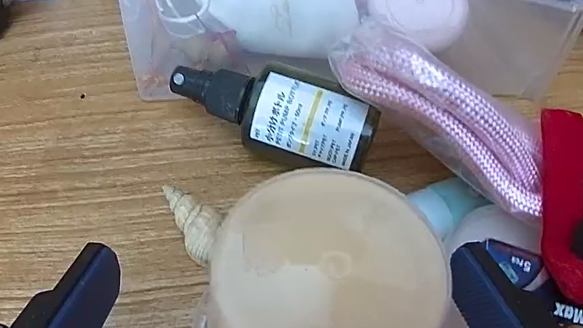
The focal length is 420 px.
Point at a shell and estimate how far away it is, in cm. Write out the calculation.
Location: (194, 221)
Edges: (178, 229), (219, 213)
Size in the image = sqrt((219 - 178)^2 + (229 - 213)^2) = 44 px
Real size: about 1.7 cm
Depth = focal length * real size / size in the image = 420 * 1.7 / 44 = 16.2 cm
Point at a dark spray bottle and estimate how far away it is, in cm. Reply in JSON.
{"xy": [305, 126], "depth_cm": 16.5}
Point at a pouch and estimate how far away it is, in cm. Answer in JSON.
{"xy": [577, 194], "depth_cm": 12.6}
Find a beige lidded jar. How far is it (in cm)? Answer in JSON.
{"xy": [325, 303], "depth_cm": 7.9}
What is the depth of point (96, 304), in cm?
9.0
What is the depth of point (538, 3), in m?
0.186
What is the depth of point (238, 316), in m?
0.075
